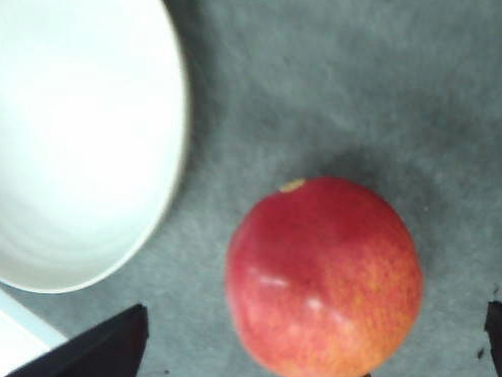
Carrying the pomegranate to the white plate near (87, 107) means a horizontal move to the left in the frame.
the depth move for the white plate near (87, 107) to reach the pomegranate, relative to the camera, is closer
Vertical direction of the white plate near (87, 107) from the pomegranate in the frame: up
